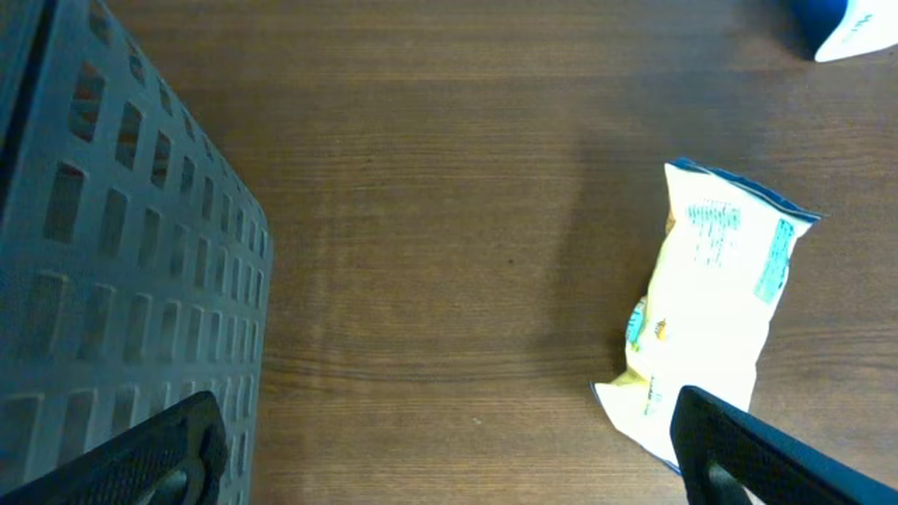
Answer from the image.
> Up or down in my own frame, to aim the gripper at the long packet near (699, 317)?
down
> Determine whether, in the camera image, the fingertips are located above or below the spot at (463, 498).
above
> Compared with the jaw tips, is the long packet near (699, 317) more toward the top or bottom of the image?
top
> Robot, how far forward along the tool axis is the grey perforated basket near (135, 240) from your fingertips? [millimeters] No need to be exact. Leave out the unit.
95
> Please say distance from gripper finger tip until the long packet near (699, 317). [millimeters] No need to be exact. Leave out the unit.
276
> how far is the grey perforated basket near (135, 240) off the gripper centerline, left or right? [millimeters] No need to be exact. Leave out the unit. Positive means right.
-127
